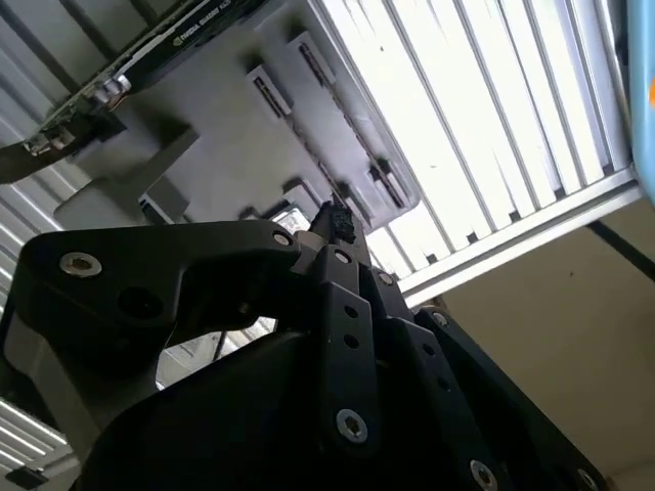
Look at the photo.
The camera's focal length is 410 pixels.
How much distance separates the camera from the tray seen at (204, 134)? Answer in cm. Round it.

30 cm

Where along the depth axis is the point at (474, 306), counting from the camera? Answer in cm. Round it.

139 cm

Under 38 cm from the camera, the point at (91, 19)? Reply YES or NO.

YES

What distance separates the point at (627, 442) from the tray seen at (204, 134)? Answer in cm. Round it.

231 cm

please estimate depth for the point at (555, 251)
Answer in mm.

1282 mm

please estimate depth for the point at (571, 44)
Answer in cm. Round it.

28 cm

